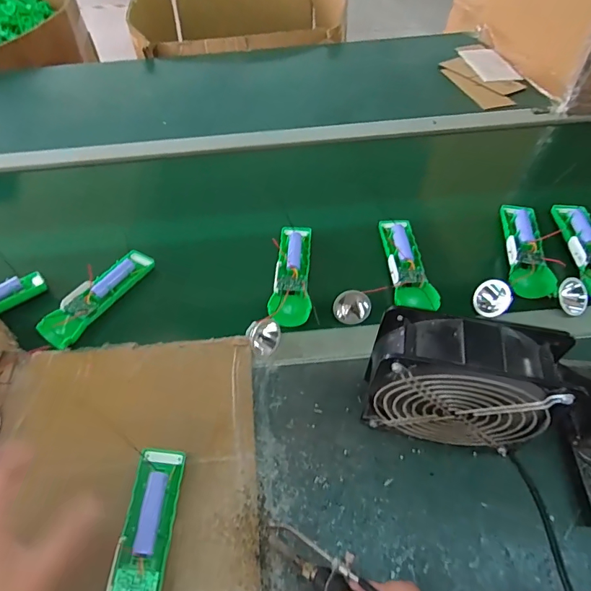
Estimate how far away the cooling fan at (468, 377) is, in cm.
40.1
